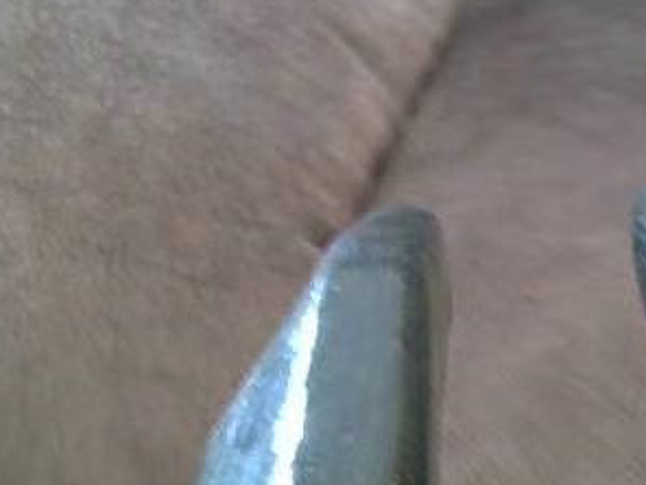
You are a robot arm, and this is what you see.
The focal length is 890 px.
Give me the range from the camera to the point at (297, 20). Give it in m. A rough figure will do. Answer: Approx. 0.31m.
How do the point at (212, 77) and the point at (116, 435) compare, which is closer to the camera? Answer: The point at (116, 435).
the camera and the point at (470, 145) less than 0.2m apart? True or false? Answer: False.
How far into the scene is the point at (49, 160), counting from the camera (m)? A rough figure will do. Answer: Approx. 0.20m.
Determine whether the point at (40, 221) is located at a distance greater than 0.079m from the camera. True or false? Answer: True.
What's the range from the camera to the point at (118, 151) (m)? A rough figure will do. Answer: Approx. 0.22m.
